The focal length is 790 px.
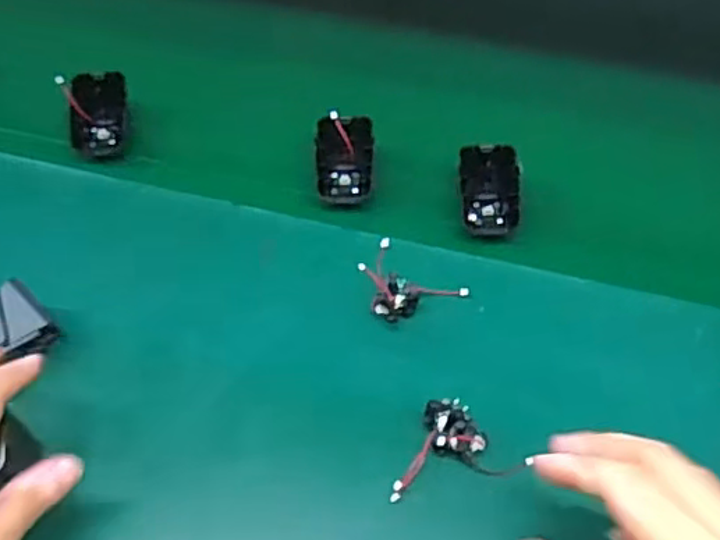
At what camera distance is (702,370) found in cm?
52.4

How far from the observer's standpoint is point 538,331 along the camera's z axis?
54.6cm

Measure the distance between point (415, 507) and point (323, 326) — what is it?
13.6 cm

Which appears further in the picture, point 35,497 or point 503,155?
point 503,155

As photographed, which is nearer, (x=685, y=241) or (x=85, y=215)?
(x=85, y=215)

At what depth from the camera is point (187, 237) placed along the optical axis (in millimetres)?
579

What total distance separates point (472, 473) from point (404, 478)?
0.04 metres

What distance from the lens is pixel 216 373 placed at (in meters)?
0.53

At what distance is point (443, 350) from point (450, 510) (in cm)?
10.8

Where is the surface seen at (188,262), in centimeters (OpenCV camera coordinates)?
(-12.2, -0.5, 56.7)

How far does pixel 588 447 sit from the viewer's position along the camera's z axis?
1.223ft

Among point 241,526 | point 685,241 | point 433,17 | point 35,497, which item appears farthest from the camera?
point 433,17

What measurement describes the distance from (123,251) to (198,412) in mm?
139

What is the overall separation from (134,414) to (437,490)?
0.663 ft

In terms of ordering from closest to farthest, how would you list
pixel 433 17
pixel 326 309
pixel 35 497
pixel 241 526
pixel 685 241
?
1. pixel 35 497
2. pixel 241 526
3. pixel 326 309
4. pixel 685 241
5. pixel 433 17

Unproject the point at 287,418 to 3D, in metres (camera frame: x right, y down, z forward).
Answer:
(-0.047, 0.095, 0.509)

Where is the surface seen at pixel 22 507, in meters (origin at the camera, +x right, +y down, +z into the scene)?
(-0.171, 0.121, 0.406)

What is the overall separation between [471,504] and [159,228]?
29.7cm

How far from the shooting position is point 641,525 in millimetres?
322

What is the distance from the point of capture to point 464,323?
538 millimetres

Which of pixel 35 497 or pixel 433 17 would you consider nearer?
pixel 35 497

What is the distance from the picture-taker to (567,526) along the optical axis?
0.45 meters

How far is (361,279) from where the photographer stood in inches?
21.67
